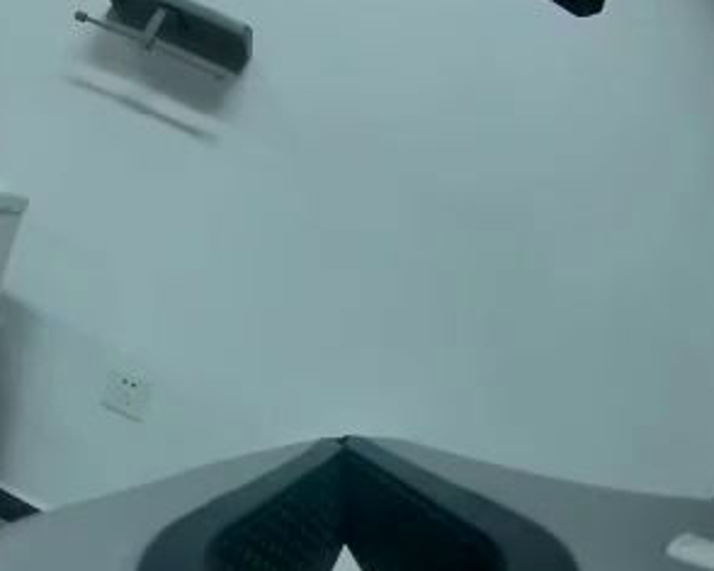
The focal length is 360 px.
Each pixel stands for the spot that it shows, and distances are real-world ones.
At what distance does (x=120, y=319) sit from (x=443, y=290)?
586 millimetres

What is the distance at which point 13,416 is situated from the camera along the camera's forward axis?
52.5 centimetres

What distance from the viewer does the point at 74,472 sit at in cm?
56.8

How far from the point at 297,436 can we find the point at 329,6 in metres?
0.81

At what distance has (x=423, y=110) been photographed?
2.086ft

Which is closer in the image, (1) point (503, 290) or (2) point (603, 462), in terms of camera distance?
(1) point (503, 290)

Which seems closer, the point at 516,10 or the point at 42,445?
the point at 42,445

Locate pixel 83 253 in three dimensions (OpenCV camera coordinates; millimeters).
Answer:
(-466, -50, 532)

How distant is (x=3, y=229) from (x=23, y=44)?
1.368 ft

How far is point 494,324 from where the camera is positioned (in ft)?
2.37

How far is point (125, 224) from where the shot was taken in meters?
0.54

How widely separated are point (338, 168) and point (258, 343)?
33.6cm

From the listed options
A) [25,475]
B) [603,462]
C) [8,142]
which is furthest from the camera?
[603,462]

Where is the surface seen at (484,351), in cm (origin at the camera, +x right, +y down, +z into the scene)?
(25.8, 13.4, 72.6)

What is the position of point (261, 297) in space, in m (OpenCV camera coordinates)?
(-0.163, 0.022, 0.613)

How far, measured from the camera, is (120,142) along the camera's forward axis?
52.3 centimetres

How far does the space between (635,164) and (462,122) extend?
507 millimetres

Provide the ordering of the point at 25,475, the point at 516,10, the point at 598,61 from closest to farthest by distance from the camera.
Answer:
the point at 25,475 → the point at 516,10 → the point at 598,61

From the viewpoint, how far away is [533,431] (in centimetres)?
79.1

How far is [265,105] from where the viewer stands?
1.880 feet

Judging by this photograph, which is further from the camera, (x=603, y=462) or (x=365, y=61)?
(x=603, y=462)

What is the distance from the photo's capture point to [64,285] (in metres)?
0.53

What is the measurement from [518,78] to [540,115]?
89 millimetres
